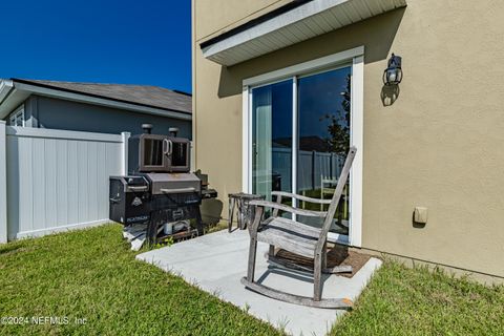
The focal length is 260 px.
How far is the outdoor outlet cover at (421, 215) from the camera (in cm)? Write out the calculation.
Endpoints: (420, 206), (420, 223)
True span ≈ 19.1 cm
Span in the image = 223 - 206 = 17 px
Distance from the camera = focal length · true span / span in the image = 260 · 19.1 / 17 = 292.1 cm
